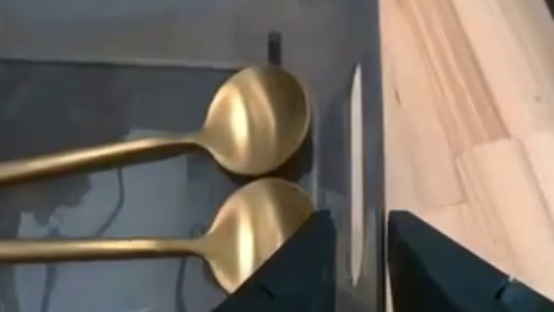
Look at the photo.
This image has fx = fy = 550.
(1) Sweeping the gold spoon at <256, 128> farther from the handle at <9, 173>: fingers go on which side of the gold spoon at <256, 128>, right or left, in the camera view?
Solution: left
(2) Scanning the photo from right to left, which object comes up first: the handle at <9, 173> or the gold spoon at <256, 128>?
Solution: the gold spoon
